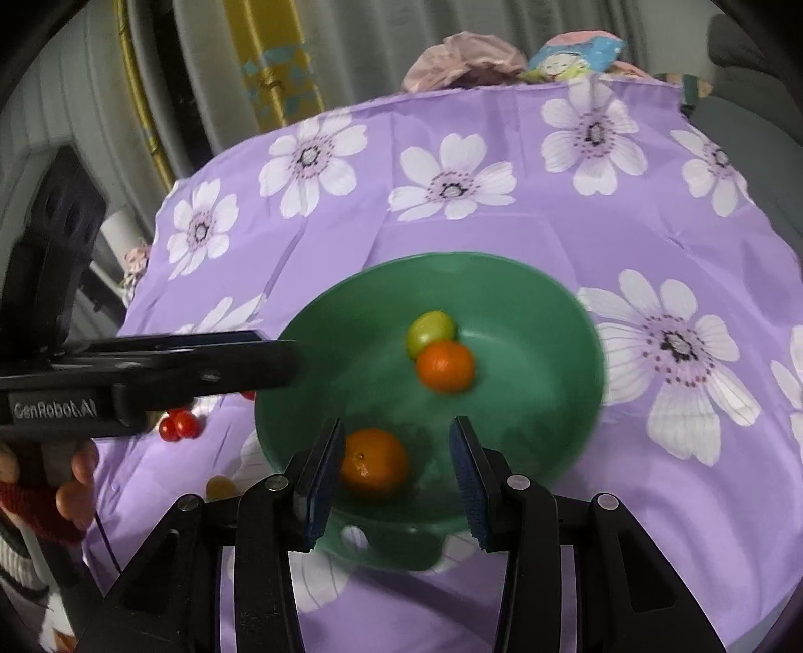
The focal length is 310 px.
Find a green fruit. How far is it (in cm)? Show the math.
Location: (433, 325)
Endpoints: (406, 343), (451, 320)
Apparent size = √((451 − 406)² + (343 − 320)²) = 51 px
Actual size ≈ 4.2 cm
Depth = focal length × actual size / apparent size = 310 × 4.2 / 51 = 25.5 cm
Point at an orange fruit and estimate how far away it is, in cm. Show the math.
Location: (444, 363)
Endpoints: (416, 366), (475, 366)
Apparent size = 475 − 416 = 59 px
Actual size ≈ 4.3 cm
Depth = focal length × actual size / apparent size = 310 × 4.3 / 59 = 22.6 cm
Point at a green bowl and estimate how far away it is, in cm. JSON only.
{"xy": [533, 400], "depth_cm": 20.6}
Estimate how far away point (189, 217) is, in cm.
59.1
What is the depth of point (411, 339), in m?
0.254
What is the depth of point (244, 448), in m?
0.237
